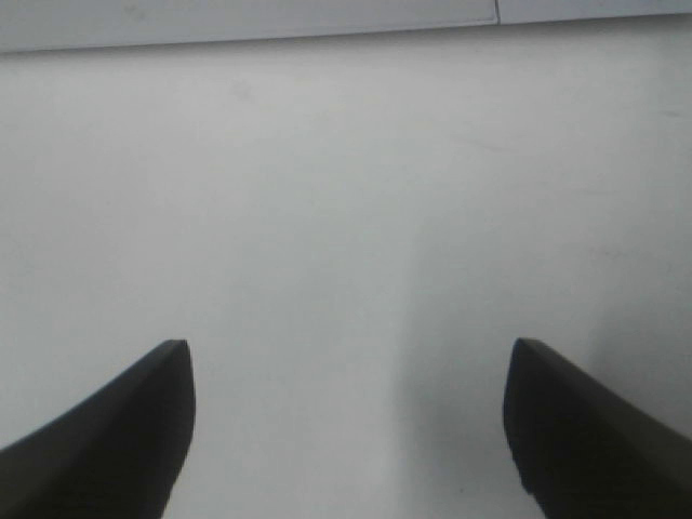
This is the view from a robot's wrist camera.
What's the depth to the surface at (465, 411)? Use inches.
7.6
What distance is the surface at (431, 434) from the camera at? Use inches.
7.7
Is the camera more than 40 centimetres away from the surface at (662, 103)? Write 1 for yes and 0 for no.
0
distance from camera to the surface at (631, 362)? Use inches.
7.2
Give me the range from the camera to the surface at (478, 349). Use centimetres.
19.9
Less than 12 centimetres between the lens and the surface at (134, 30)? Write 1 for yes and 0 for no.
0
